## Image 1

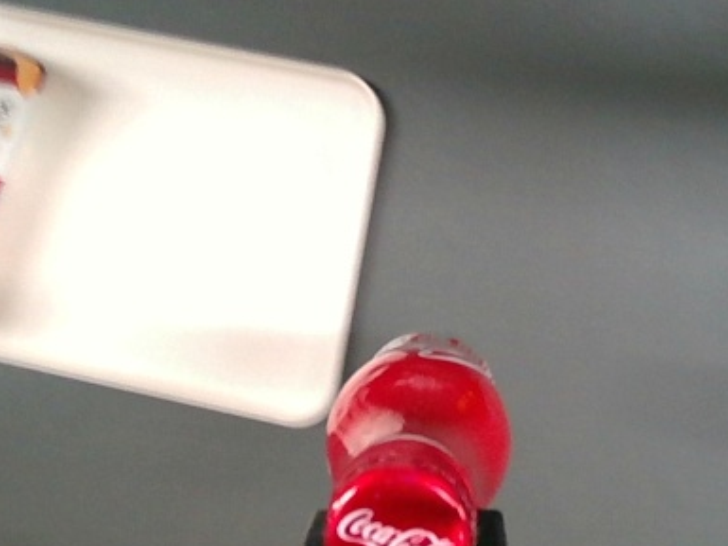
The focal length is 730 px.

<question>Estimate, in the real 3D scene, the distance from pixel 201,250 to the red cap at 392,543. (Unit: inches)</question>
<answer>about 18.2in</answer>
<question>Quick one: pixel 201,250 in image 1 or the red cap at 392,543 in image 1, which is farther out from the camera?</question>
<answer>pixel 201,250 in image 1</answer>
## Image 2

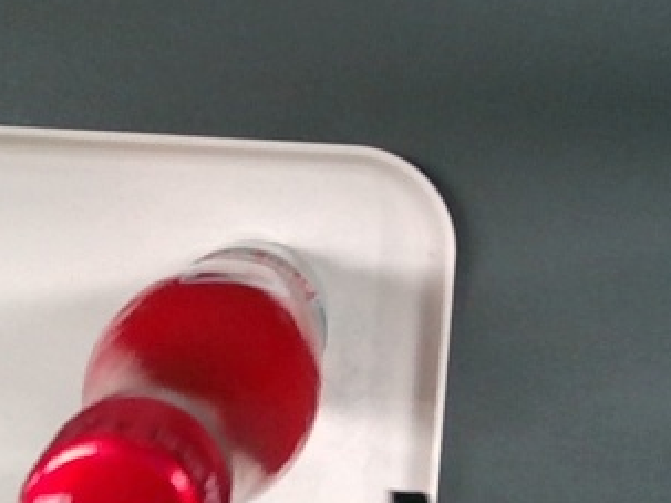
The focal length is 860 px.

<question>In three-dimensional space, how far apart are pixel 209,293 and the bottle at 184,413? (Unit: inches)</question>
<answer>about 2.2in</answer>
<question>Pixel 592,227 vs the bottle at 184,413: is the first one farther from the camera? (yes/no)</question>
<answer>yes</answer>
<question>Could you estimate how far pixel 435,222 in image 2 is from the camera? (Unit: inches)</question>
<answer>about 11.5in</answer>
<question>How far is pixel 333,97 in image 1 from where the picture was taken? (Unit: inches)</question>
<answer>about 21.0in</answer>
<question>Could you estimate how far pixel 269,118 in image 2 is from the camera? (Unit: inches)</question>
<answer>about 11.4in</answer>
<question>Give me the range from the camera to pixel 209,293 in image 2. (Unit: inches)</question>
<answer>about 6.8in</answer>
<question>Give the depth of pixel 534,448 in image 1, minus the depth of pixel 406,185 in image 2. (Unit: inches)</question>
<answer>9.5in</answer>
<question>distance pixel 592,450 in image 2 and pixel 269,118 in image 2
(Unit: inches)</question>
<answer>about 6.2in</answer>
